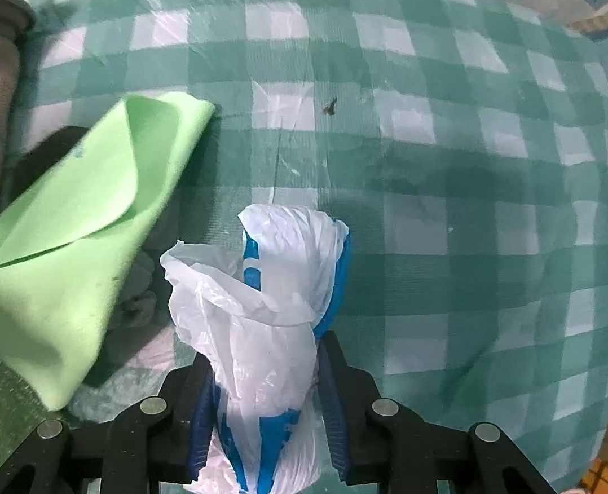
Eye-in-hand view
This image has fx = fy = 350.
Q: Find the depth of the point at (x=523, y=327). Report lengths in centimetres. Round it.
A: 17 centimetres
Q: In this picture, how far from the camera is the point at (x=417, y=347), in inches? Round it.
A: 6 inches
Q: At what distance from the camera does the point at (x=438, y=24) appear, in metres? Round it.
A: 0.18 metres
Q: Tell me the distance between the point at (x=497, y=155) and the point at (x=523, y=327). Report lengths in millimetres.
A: 100 millimetres
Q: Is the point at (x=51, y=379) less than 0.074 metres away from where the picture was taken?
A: no
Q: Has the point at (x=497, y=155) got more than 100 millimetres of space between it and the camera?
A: yes
